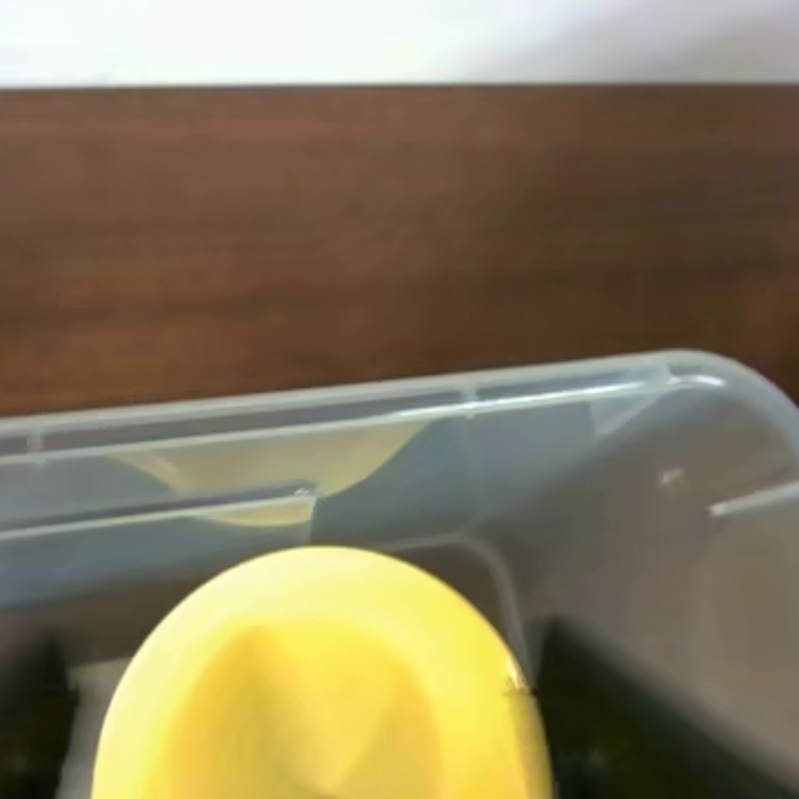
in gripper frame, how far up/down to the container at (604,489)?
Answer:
33 mm down.
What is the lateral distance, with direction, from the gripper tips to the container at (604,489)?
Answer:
78 mm right.
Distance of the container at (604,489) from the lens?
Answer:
About 191 mm.
